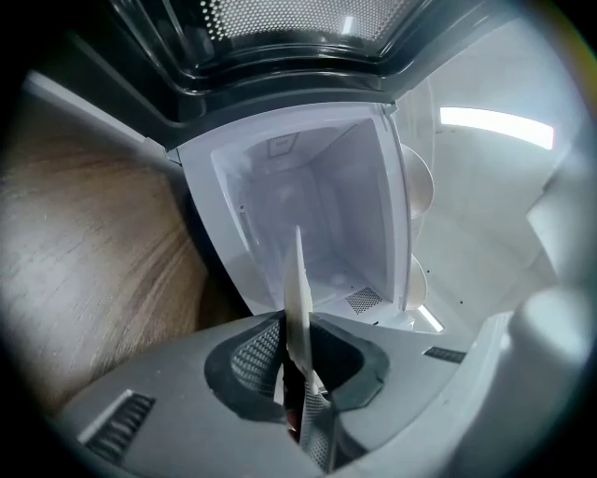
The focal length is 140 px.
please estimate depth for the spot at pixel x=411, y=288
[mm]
194 mm.
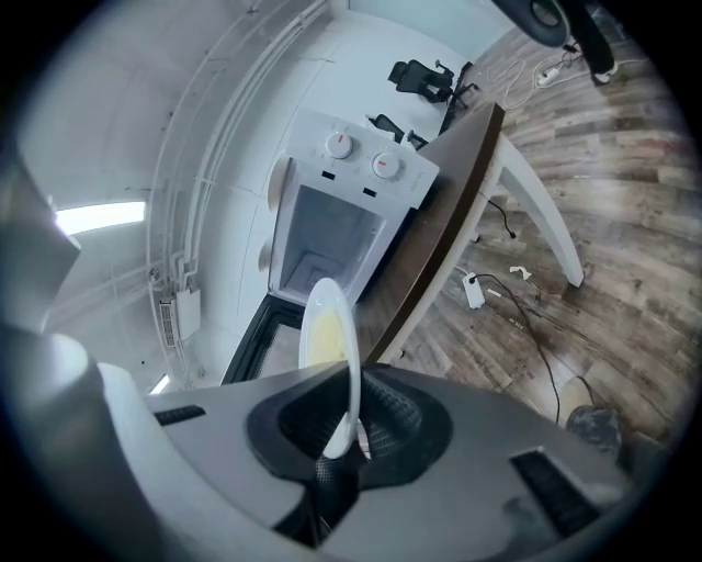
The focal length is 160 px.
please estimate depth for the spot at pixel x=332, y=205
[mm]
525 mm.
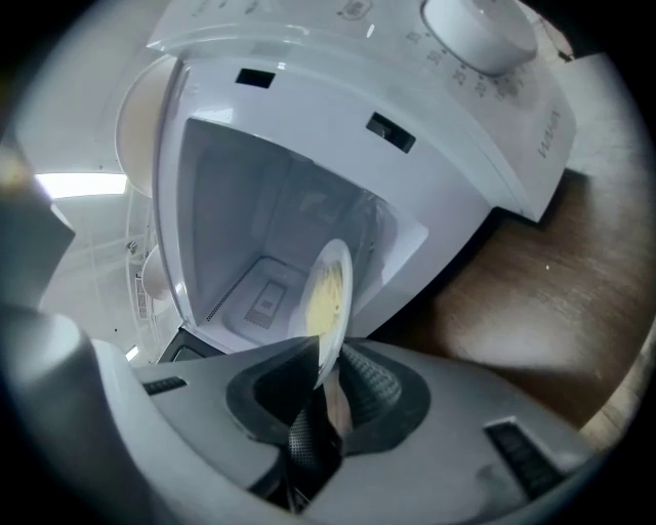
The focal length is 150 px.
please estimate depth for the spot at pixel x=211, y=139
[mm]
85 mm.
